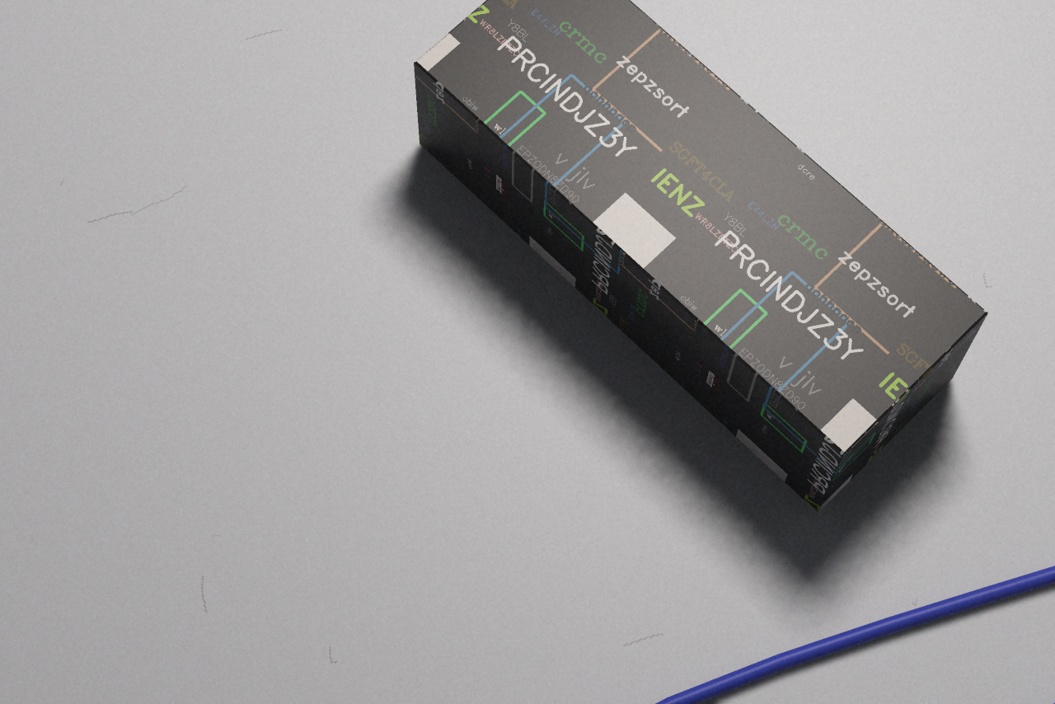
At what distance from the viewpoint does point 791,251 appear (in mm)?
755

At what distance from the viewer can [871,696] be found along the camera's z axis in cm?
76.6

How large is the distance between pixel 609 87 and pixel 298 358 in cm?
15.0

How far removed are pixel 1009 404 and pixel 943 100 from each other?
0.124 meters

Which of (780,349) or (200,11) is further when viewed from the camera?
(200,11)

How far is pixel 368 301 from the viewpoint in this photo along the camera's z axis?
0.817 meters

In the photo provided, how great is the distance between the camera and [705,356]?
2.507 ft

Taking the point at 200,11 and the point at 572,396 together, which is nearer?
the point at 572,396

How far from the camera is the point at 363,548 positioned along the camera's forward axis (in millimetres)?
783

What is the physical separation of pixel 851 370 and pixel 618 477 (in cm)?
10.1

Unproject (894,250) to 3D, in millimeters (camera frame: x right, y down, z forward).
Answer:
(125, -35, 756)

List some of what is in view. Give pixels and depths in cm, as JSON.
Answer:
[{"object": "box", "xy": [696, 230], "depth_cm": 75.7}]

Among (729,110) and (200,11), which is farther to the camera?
(200,11)

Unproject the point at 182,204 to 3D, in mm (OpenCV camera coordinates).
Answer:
(-129, -55, 830)

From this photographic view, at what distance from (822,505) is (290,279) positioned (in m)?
0.211

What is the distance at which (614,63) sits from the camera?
2.560 feet

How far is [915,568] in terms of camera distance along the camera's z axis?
783 mm

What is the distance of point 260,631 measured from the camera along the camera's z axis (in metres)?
0.772
